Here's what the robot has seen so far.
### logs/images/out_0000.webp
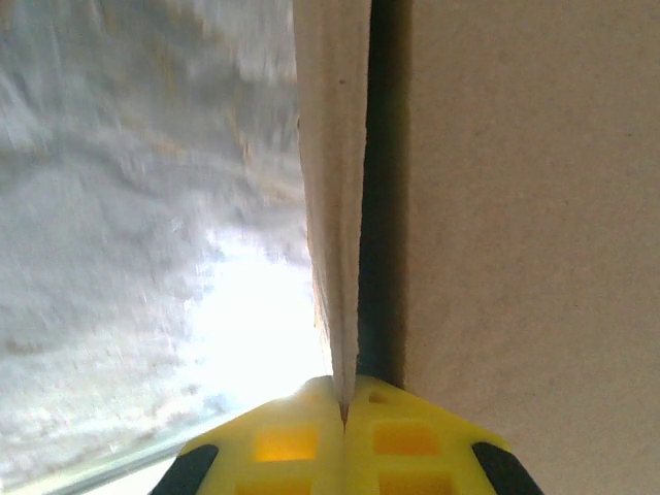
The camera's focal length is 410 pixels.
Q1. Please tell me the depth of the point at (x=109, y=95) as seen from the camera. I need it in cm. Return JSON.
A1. {"answer_cm": 10.0}

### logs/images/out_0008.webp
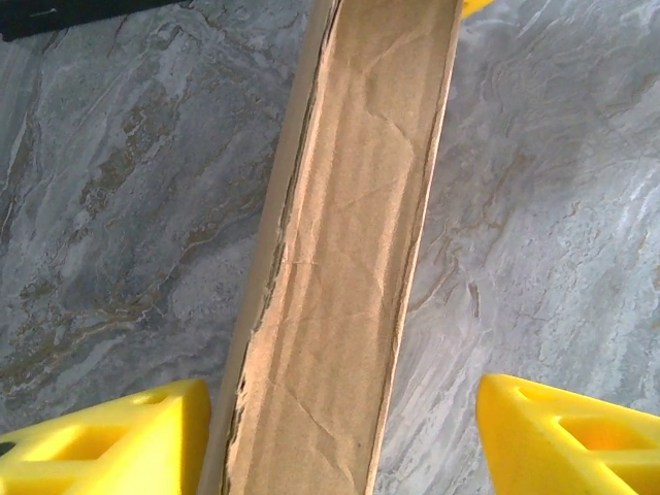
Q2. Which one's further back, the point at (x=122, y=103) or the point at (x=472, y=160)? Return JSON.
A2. {"answer": "point at (x=122, y=103)"}

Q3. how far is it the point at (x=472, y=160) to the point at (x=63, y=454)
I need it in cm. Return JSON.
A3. {"answer_cm": 27.9}

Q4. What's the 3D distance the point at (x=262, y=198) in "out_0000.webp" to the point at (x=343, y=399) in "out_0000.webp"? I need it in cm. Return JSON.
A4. {"answer_cm": 10.3}

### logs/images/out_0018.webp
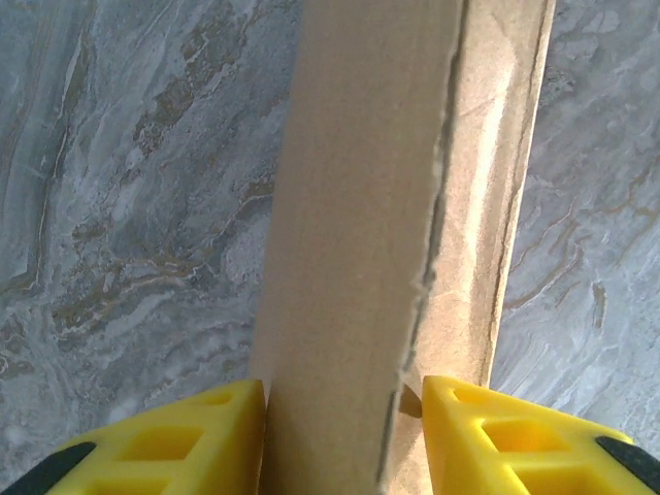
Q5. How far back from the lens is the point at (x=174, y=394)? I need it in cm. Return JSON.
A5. {"answer_cm": 28.5}

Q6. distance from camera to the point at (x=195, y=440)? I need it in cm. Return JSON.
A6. {"answer_cm": 7.0}

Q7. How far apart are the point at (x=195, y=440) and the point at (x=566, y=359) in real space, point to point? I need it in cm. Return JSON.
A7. {"answer_cm": 21.0}

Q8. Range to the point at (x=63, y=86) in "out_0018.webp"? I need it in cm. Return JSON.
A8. {"answer_cm": 31.3}

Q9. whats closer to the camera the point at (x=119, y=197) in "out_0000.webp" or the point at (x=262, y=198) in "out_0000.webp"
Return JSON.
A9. {"answer": "point at (x=119, y=197) in \"out_0000.webp\""}

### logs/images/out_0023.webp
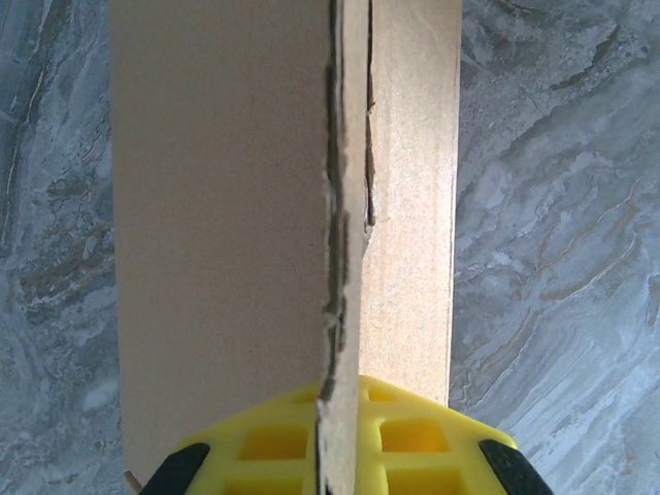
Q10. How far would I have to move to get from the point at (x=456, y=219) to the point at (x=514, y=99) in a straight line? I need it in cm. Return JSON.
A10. {"answer_cm": 6.6}

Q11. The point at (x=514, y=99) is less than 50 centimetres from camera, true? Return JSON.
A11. {"answer": true}

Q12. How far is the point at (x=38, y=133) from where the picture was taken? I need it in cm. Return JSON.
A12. {"answer_cm": 26.9}

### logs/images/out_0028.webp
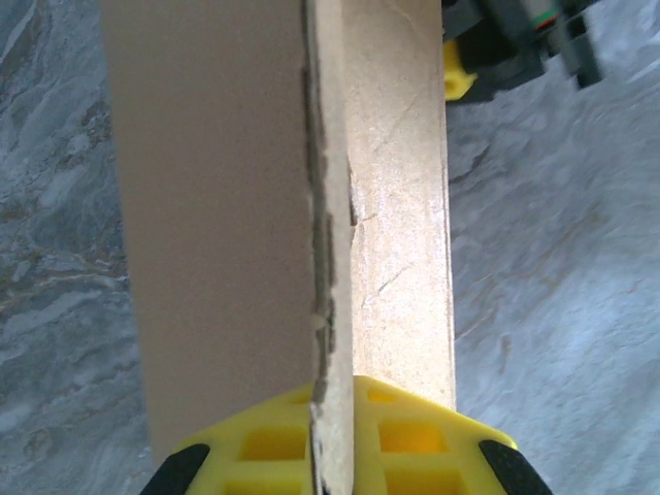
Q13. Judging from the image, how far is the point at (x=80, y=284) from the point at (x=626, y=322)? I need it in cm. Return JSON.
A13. {"answer_cm": 35.1}

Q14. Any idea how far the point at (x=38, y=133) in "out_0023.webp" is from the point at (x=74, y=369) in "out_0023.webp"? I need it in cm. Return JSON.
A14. {"answer_cm": 16.0}

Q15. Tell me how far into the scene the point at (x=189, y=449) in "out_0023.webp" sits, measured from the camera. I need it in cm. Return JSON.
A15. {"answer_cm": 6.2}

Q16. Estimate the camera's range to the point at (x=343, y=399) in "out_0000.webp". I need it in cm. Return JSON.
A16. {"answer_cm": 7.6}

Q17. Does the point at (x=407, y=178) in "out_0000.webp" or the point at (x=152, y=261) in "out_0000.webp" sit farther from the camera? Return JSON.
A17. {"answer": "point at (x=152, y=261) in \"out_0000.webp\""}

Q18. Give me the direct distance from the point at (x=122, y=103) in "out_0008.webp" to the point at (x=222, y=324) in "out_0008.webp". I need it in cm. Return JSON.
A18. {"answer_cm": 20.2}

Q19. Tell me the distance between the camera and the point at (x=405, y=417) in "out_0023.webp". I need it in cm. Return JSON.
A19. {"answer_cm": 7.1}

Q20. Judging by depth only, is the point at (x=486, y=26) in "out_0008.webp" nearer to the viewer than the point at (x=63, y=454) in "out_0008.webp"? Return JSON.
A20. {"answer": false}

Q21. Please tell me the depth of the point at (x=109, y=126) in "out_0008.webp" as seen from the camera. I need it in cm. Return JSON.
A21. {"answer_cm": 33.3}

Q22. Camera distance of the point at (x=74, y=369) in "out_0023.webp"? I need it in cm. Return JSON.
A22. {"answer_cm": 26.7}

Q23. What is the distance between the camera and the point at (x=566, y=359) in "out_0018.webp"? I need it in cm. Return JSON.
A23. {"answer_cm": 21.6}

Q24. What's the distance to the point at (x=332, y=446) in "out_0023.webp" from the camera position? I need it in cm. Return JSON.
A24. {"answer_cm": 6.0}

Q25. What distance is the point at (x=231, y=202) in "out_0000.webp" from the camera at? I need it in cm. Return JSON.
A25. {"answer_cm": 15.4}

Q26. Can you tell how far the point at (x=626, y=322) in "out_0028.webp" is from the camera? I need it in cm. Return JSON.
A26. {"answer_cm": 24.7}

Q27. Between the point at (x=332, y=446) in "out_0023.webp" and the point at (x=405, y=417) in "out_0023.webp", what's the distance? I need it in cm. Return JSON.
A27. {"answer_cm": 1.7}

